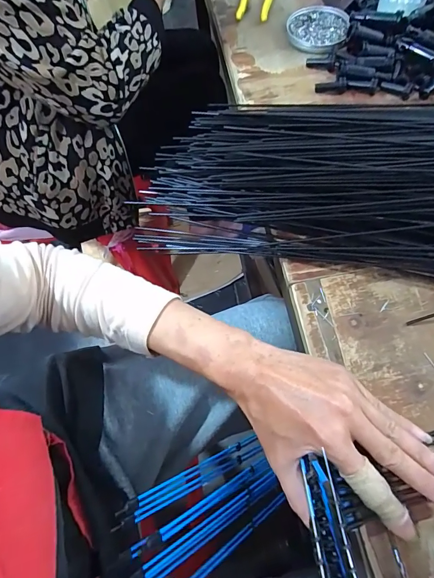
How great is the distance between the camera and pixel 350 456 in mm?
254

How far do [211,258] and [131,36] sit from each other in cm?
73.9

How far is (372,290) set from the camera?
1.111ft

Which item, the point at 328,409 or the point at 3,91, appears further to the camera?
the point at 3,91

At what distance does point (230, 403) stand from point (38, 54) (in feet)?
1.556

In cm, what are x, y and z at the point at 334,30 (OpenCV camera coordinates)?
(16.7, -36.7, 47.9)

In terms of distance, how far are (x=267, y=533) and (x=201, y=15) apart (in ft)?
3.747

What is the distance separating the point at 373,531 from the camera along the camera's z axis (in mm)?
267

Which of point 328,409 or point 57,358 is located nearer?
point 328,409

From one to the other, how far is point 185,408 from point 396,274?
260 mm

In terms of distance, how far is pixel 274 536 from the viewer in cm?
83.0

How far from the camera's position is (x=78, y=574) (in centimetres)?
35.5

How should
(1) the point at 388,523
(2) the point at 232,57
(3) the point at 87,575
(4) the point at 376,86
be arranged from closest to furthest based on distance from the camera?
(1) the point at 388,523 → (3) the point at 87,575 → (4) the point at 376,86 → (2) the point at 232,57

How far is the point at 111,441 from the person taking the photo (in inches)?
15.95

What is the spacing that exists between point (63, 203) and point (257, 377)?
1.636ft

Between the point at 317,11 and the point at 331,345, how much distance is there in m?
0.488

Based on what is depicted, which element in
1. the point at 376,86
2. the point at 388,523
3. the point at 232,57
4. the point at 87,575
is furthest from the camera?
the point at 232,57

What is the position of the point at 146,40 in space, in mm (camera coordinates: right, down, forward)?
(-103, -364, 506)

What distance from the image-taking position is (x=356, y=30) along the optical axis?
17.49 inches

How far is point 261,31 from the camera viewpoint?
0.503 metres

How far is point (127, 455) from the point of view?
41.1 centimetres

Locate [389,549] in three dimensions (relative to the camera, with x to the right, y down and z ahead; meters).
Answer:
(0.124, 0.187, 0.261)

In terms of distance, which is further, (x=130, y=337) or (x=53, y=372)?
(x=53, y=372)
